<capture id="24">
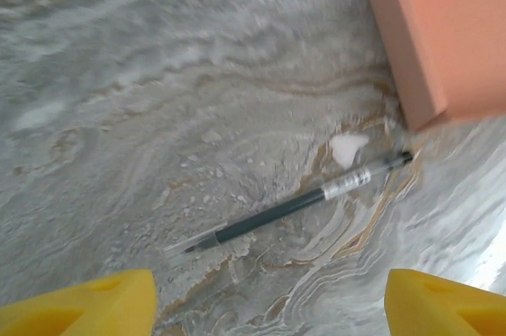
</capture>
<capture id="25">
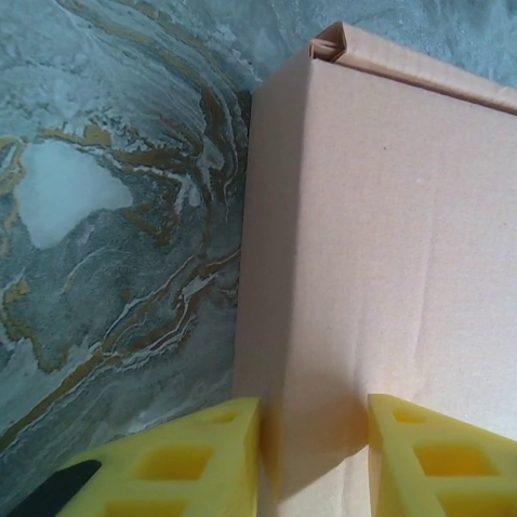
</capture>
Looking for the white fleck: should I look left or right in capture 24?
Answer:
Right.
